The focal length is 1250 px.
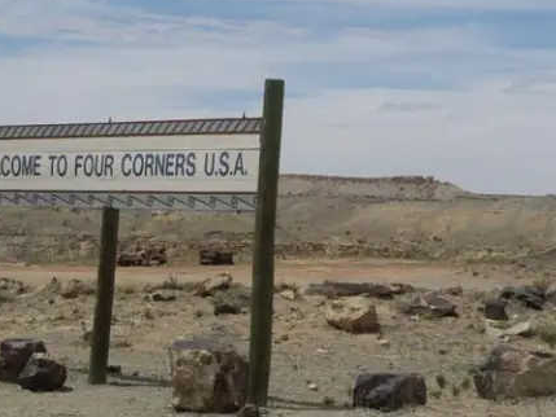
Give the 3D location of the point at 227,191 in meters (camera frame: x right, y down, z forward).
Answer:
(-0.49, -0.17, 12.16)

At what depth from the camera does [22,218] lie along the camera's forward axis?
70622 millimetres

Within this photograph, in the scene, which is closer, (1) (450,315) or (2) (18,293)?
(1) (450,315)

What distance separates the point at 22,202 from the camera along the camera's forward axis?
1492 cm

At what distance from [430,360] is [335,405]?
4.59 metres

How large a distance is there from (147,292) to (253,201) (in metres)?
12.6

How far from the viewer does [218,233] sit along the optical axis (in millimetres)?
66669

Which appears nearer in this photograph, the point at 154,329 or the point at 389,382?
the point at 389,382

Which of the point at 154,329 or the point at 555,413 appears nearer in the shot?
the point at 555,413

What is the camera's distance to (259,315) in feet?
38.6

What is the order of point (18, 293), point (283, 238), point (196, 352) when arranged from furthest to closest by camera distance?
point (283, 238) → point (18, 293) → point (196, 352)

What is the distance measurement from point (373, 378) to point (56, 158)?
480 centimetres

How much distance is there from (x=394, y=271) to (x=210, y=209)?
30.1 metres

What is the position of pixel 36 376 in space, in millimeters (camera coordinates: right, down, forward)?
(-2487, 1734, 13031)

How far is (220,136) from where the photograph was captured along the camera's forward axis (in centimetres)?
1234

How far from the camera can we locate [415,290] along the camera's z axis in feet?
79.7

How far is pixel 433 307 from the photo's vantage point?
2063 centimetres

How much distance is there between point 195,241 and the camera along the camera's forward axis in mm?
60821

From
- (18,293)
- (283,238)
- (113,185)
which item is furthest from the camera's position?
(283,238)

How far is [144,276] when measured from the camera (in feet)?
116

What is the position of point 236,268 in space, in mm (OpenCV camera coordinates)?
(-1373, 1998, 41602)

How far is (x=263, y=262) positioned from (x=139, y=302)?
11.3 m

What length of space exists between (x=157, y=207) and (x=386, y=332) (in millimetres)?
6898
